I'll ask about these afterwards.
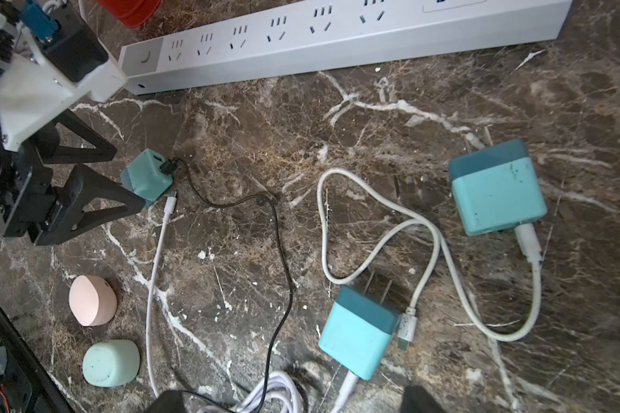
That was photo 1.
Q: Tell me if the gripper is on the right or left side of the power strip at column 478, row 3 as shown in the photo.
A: left
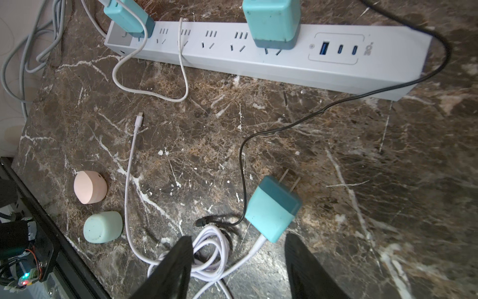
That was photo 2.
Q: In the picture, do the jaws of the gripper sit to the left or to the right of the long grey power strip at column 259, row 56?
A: left
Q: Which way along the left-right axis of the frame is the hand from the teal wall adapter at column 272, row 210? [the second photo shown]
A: left
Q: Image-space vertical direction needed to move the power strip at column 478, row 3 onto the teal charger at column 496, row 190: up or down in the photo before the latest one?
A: down
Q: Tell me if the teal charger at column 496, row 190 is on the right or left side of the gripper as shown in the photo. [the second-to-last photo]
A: right
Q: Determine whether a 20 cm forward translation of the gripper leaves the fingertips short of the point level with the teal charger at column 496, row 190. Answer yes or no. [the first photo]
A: no
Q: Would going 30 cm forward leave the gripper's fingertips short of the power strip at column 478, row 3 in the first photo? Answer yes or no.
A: no
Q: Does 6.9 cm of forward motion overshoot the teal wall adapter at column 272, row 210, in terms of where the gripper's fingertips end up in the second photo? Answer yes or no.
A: yes
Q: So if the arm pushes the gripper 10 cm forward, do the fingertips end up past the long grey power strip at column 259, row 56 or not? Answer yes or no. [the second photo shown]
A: no
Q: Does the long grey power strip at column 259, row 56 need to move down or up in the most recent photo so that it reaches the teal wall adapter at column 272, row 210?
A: down
